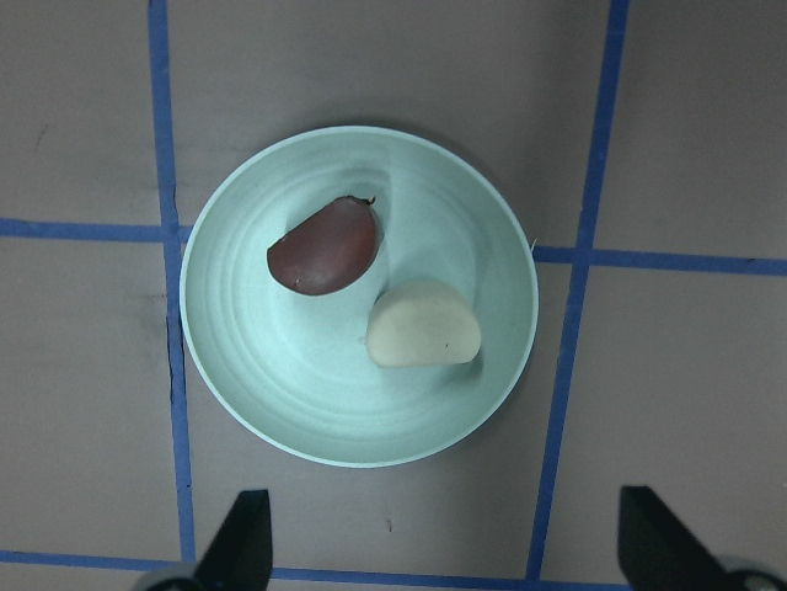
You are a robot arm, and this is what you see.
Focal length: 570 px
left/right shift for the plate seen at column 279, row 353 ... Left by 8.4 centimeters.
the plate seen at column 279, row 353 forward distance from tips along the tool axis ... 18.9 centimeters.
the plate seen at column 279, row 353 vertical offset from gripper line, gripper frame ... Up by 0.3 centimeters.
